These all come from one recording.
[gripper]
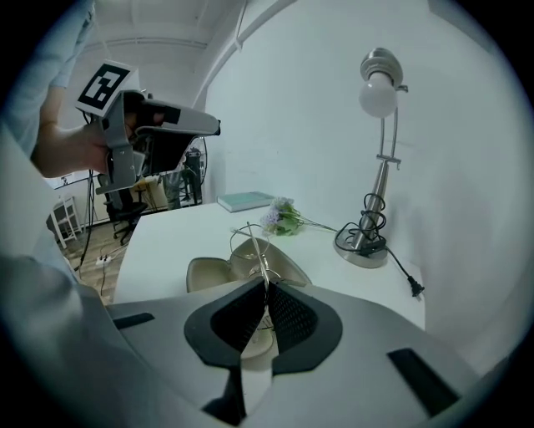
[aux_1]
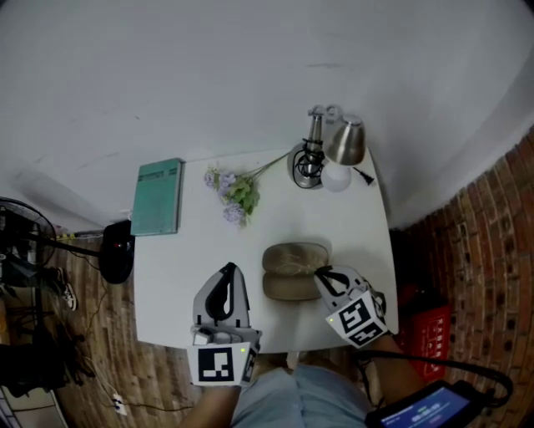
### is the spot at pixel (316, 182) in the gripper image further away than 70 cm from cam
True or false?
false

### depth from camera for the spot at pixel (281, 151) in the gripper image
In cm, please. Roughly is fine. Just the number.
54

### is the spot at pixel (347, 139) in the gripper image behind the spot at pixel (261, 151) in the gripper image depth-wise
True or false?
false

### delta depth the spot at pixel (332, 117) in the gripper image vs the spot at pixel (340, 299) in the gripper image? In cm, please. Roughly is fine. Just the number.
27

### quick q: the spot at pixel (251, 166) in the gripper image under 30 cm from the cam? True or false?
false

